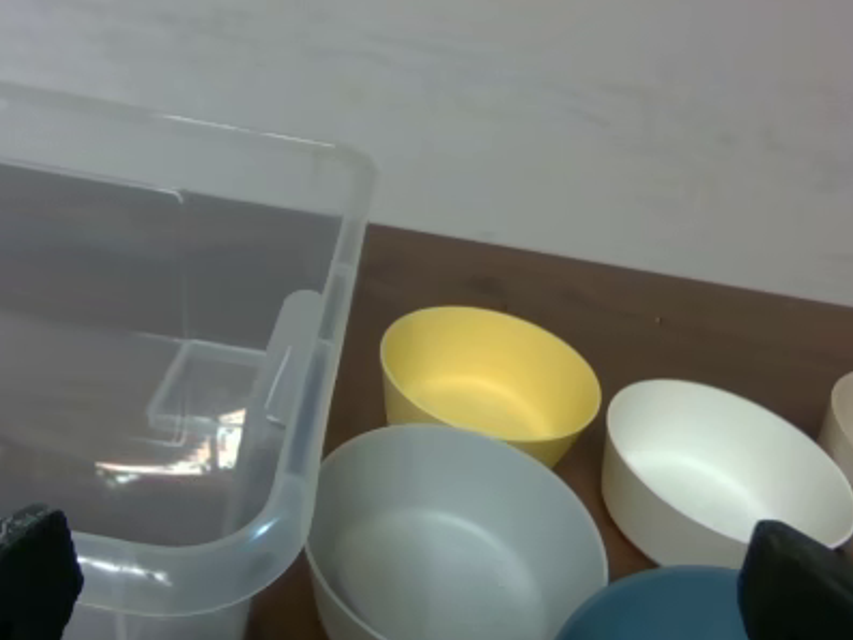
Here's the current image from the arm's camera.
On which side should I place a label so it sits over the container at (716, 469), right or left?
right
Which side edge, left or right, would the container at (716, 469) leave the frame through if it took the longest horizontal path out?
left
